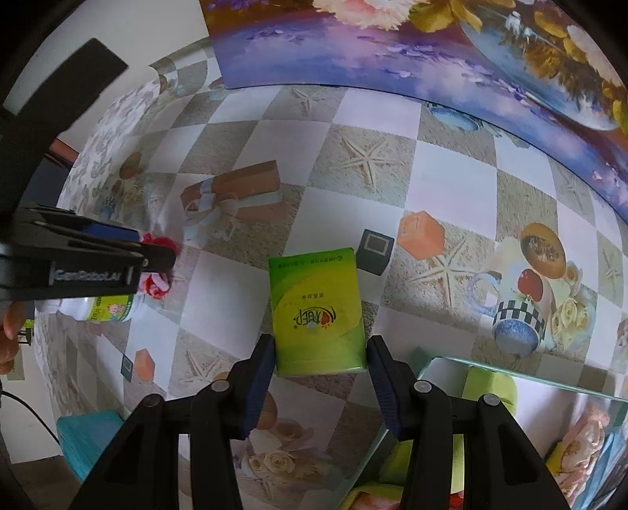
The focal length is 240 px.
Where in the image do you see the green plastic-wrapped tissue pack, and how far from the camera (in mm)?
(316, 310), 117 mm

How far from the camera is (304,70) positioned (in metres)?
0.161

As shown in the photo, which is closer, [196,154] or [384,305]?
[384,305]

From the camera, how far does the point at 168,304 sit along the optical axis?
16.7 cm

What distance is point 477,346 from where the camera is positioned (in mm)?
122

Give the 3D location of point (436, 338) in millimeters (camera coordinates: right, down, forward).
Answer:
(70, 37, 128)

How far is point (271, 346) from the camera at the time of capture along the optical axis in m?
0.108

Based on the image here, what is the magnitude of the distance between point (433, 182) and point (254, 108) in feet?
0.566

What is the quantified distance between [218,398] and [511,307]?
16.8 cm

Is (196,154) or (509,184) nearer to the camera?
(509,184)

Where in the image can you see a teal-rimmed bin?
[522, 379]

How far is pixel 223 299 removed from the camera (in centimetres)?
15.8

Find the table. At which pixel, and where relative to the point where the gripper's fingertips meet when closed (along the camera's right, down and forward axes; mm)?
(451,173), offset (93, -109, 11)

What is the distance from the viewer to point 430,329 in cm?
13.0

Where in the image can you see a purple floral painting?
(393, 51)

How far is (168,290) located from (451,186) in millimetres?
226

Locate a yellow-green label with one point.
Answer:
[105,307]

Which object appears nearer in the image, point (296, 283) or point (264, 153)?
point (296, 283)

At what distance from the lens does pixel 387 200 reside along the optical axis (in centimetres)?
14.6

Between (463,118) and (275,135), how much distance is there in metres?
0.161

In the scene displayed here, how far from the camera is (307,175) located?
0.159 meters

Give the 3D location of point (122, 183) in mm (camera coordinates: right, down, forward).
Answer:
(-245, -115, 211)
